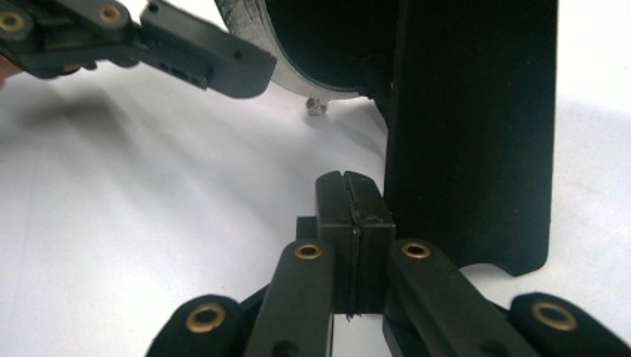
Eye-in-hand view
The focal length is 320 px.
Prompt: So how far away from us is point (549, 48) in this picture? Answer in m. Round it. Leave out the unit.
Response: 0.11

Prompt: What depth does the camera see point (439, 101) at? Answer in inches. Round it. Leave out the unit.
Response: 4

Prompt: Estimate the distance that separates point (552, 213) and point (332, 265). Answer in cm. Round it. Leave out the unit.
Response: 12

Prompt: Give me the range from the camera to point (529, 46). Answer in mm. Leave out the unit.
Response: 104

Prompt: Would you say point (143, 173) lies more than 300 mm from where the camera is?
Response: No.

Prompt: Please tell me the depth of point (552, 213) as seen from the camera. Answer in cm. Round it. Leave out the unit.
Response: 14

